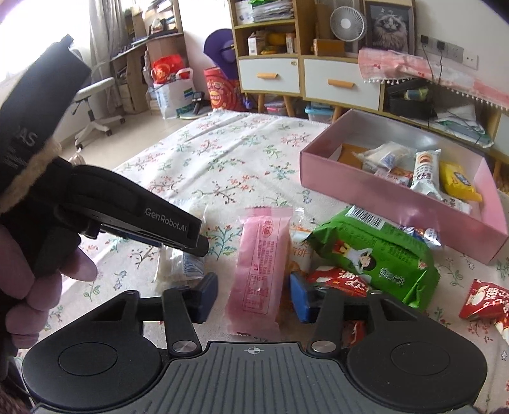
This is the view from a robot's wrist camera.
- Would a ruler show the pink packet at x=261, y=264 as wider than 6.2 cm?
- Nope.
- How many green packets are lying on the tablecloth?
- There is one green packet on the tablecloth.
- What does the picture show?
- A black gripper reaches over a table with a floral cloth, where wrapped snacks lie beside an open box in a cluttered room.
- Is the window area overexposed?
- Yes, the window at the upper left is washed out to bright white.
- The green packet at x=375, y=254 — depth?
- 15.1 cm.
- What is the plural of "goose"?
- Geese
